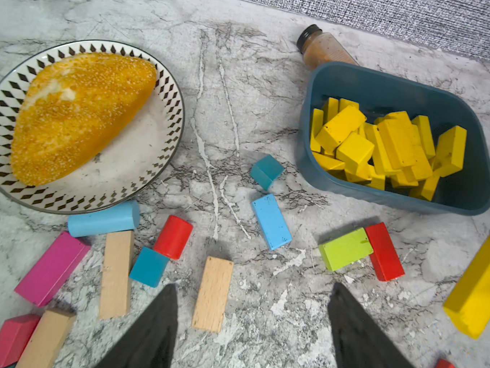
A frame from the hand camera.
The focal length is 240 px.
<question>Is the gripper pointing at the light blue block at column 272, row 223 tightly enough, meaning within 50 millimetres? Reply YES or NO.</question>
<answer>NO</answer>
<question>How far must the arm move sideways so the gripper is aligned with the patterned plate at column 130, row 163?</question>
<answer>Left 140 millimetres</answer>
<question>What's the along-axis gap between the gripper tips and the pink block at column 41, row 283?</question>
<answer>91 millimetres</answer>
<question>How far does the arm still need to advance before the fingertips are even with the light blue block at column 272, row 223?</question>
<answer>156 millimetres</answer>
<question>Project the fingertip-to-patterned plate at column 130, row 163 vector onto the approach axis: how long is it?</question>
<answer>189 millimetres</answer>
